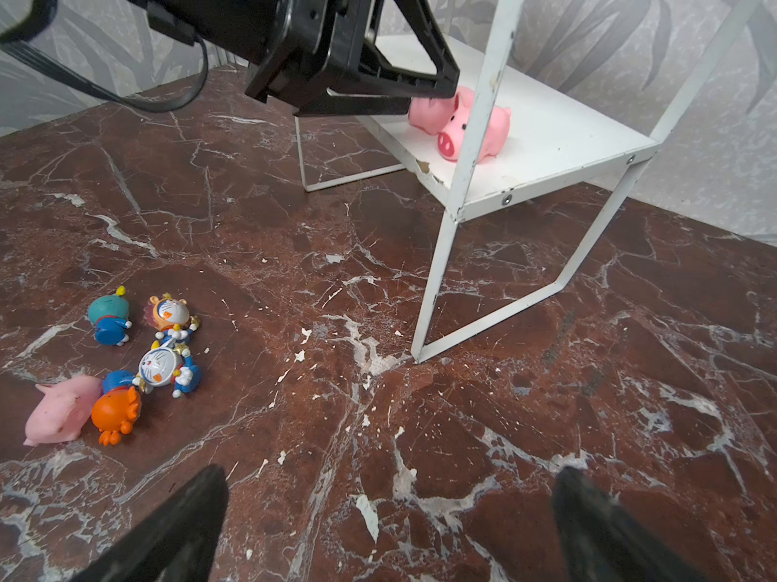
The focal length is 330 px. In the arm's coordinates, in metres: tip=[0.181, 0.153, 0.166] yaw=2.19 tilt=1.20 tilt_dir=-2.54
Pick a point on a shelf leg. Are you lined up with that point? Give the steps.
Shelf leg: pixel (308, 188)
Going straight down, the gripper lands at: (369, 553)
Gap right in the picture ~ -0.095 m
Gap up in the picture ~ 0.385 m
Picture right, in the arm's axes = (cos(yaw), sin(yaw)) = (cos(2.19), sin(2.19)) = (-0.580, 0.814)
Picture up, in the arm's axes = (-sin(yaw), cos(yaw)) = (-0.814, -0.580)
Move = gap right * picture right + gap up * picture up = -0.095 * (-0.580, 0.814) + 0.385 * (-0.814, -0.580) = (-0.258, -0.301) m
Target = tip + move = (0.181, 0.153) + (-0.258, -0.301) = (-0.077, -0.148) m
Length of the move = sqrt((-0.258)**2 + (-0.301)**2) = 0.396 m
Lined up (within 0.02 m)? 0.396 >= 0.02, so no
